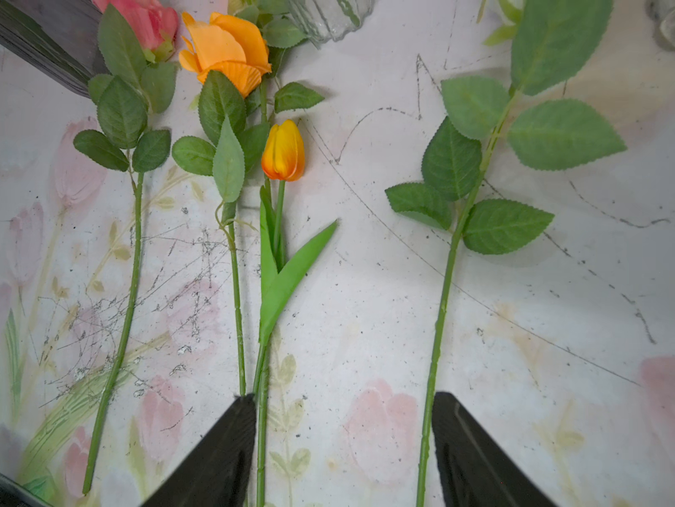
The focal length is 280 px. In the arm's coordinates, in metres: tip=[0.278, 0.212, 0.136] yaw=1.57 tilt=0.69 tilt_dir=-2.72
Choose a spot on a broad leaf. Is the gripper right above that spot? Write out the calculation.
Broad leaf: at (560, 134)
Spot straight below the gripper: (396, 347)
Gap right in the picture ≈ 0.096 m
Gap up in the picture ≈ 0.115 m
Picture right, in the arm's axes = (cos(yaw), sin(yaw)) = (cos(1.57), sin(1.57)) = (0.001, 1.000)
Picture up, in the arm's axes = (-sin(yaw), cos(yaw)) = (-1.000, 0.001)
Move = gap right * picture right + gap up * picture up = 0.096 * (0.001, 1.000) + 0.115 * (-1.000, 0.001) = (-0.115, 0.096) m
New position = tip + move = (0.278, 0.212) + (-0.115, 0.096) = (0.163, 0.308) m
Length of the move = sqrt((-0.115)^2 + 0.096^2) = 0.150 m
Lined up (within 0.02 m)? 0.150 >= 0.02, so no
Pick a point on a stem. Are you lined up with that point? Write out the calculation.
Stem: at (138, 191)
Spot straight below the gripper: (396, 347)
Gap right in the picture ≈ -0.265 m
Gap up in the picture ≈ 0.136 m
Picture right, in the arm's axes = (cos(yaw), sin(yaw)) = (cos(1.57), sin(1.57)) = (0.001, 1.000)
Picture up, in the arm's axes = (-sin(yaw), cos(yaw)) = (-1.000, 0.001)
Move = gap right * picture right + gap up * picture up = -0.265 * (0.001, 1.000) + 0.136 * (-1.000, 0.001) = (-0.136, -0.265) m
New position = tip + move = (0.278, 0.212) + (-0.136, -0.265) = (0.142, -0.053) m
Length of the move = sqrt((-0.136)^2 + (-0.265)^2) = 0.298 m
Lined up (within 0.02 m)? 0.298 >= 0.02, so no
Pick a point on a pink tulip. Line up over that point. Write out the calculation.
Pink tulip: at (79, 175)
Spot straight below the gripper: (396, 347)
Gap right in the picture ≈ -0.390 m
Gap up in the picture ≈ 0.172 m
Picture right, in the arm's axes = (cos(yaw), sin(yaw)) = (cos(1.57), sin(1.57)) = (0.001, 1.000)
Picture up, in the arm's axes = (-sin(yaw), cos(yaw)) = (-1.000, 0.001)
Move = gap right * picture right + gap up * picture up = -0.390 * (0.001, 1.000) + 0.172 * (-1.000, 0.001) = (-0.172, -0.390) m
New position = tip + move = (0.278, 0.212) + (-0.172, -0.390) = (0.106, -0.178) m
Length of the move = sqrt((-0.172)^2 + (-0.390)^2) = 0.426 m
Lined up already (within 0.02 m)? 0.426 >= 0.02, so no
